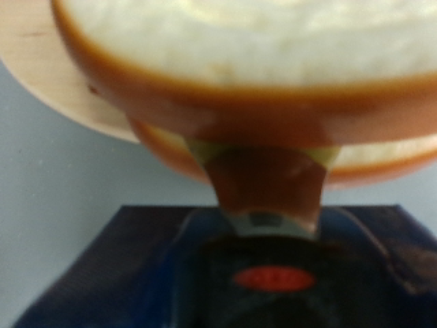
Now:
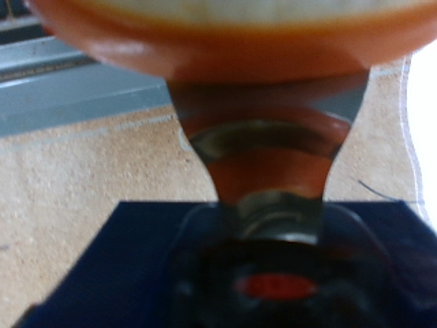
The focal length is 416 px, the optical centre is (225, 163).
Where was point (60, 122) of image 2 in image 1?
out of view
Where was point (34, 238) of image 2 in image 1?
out of view
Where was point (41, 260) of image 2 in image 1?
out of view
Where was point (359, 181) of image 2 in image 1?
out of view
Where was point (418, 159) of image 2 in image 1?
out of view
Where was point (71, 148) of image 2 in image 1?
out of view
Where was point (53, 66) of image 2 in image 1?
out of view
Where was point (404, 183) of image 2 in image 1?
out of view
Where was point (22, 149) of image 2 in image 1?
out of view
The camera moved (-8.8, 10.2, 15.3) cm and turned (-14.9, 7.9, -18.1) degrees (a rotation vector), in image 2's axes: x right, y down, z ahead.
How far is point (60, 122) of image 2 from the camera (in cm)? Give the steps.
Same point in image 1: out of view, so can't triangulate
Estimated depth ≈ 17.3 cm
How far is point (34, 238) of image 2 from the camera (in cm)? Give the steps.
Same point in image 1: out of view, so can't triangulate
Estimated depth ≈ 24.5 cm
